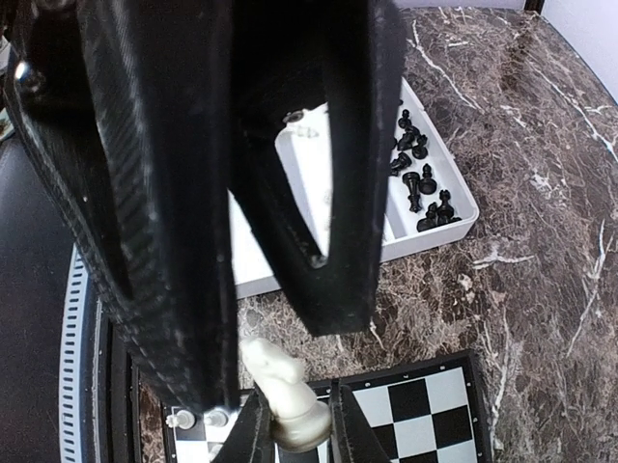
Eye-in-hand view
Measure the straight-line distance from pixel <306, 142> to pixel <85, 299>. Measure in centimetres. Format: JSON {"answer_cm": 32.6}
Straight-line distance, pixel <316, 118> to pixel <484, 120>, in centimetres? Format: JSON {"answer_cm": 21.2}
Which is the far one, pixel <306, 142> or pixel <189, 136>? Format: JSON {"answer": "pixel <306, 142>"}
distance camera pixel <85, 299>
Measure in centimetres. Format: JSON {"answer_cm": 33.6}
Depth to pixel <115, 347>, please. Measure in centimetres. Format: JSON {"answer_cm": 30.8}
I want to know how far pixel <303, 176> is from the camera. Measure in centimetres. Format: JSON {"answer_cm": 35.3}
If I'm looking through this camera, how far away is pixel <316, 118>, in centimetres? Format: JSON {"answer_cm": 38.5}
